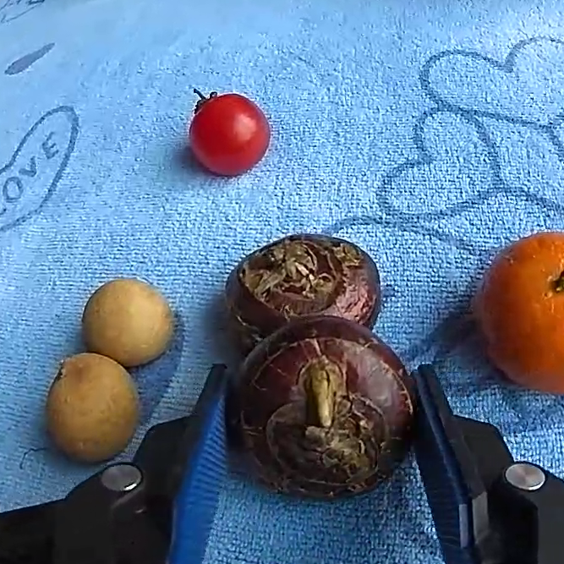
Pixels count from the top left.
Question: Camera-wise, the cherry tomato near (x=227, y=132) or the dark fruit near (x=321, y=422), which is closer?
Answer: the dark fruit

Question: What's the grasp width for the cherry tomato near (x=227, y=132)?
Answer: 2.9 centimeters

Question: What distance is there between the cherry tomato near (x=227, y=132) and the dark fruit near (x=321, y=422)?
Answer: 11.3 centimeters

